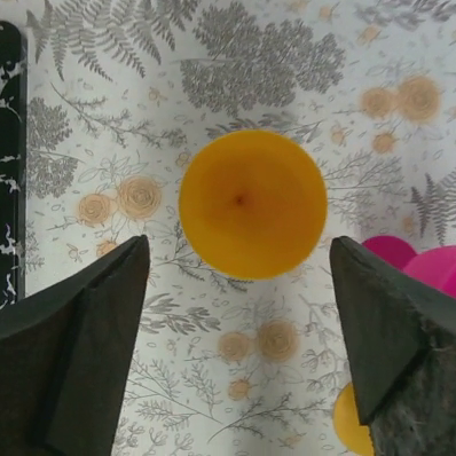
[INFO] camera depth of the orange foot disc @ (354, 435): 16.2 inches
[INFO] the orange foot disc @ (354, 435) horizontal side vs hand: right
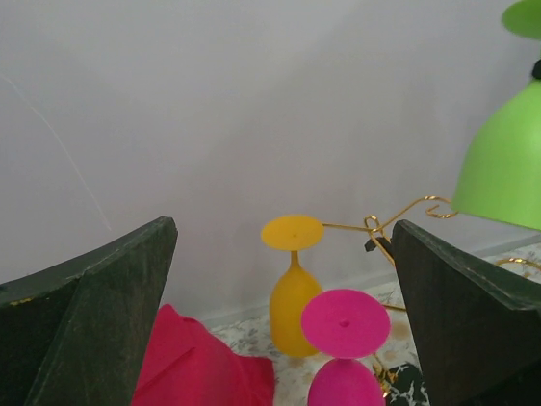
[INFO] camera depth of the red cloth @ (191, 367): 19.0 inches
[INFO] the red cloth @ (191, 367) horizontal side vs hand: left
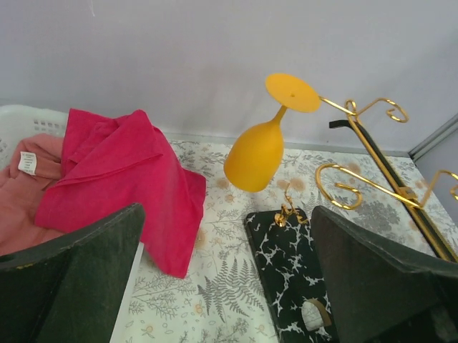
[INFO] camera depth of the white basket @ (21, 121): 17.1 inches
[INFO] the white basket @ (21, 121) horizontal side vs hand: left
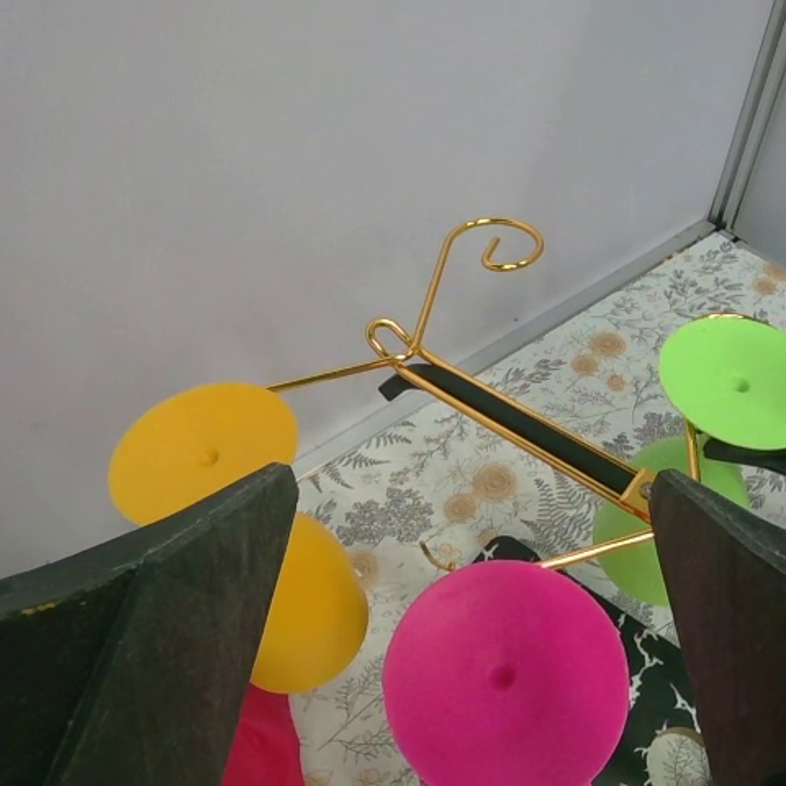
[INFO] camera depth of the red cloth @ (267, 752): 16.8 inches
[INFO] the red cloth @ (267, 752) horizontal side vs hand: left
